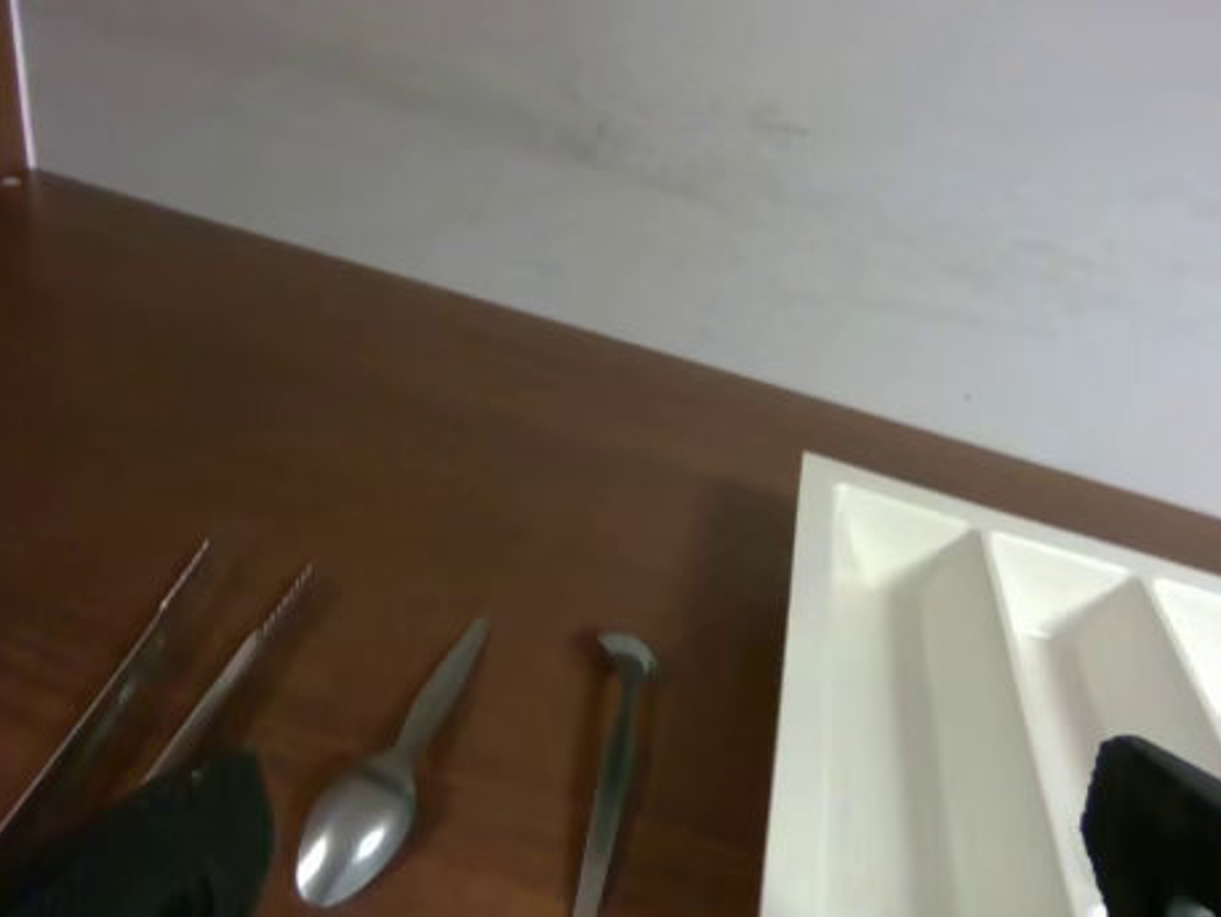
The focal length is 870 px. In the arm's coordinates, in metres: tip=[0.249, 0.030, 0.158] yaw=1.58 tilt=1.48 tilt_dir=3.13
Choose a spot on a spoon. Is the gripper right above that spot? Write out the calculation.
Spoon: pixel (366, 809)
Going straight down, the gripper lands: below the image
Offset right in the image ≈ -0.057 m
Offset up in the image ≈ 0.106 m
Image right, in the arm's axes = (cos(yaw), sin(yaw)) = (cos(1.58), sin(1.58)) = (-0.009, 1.000)
Image up, in the arm's axes = (-sin(yaw), cos(yaw)) = (-1.000, -0.009)
Move = offset right × image right + offset up × image up = -0.057 × (-0.009, 1.000) + 0.106 × (-1.000, -0.009) = (-0.105, -0.058) m
New position = tip + move = (0.249, 0.030) + (-0.105, -0.058) = (0.144, -0.028) m
Distance to move = √((-0.105)² + (-0.058)²) = 0.120 m
Lined up (within 0.02 m)? 0.120 ≥ 0.02, so no
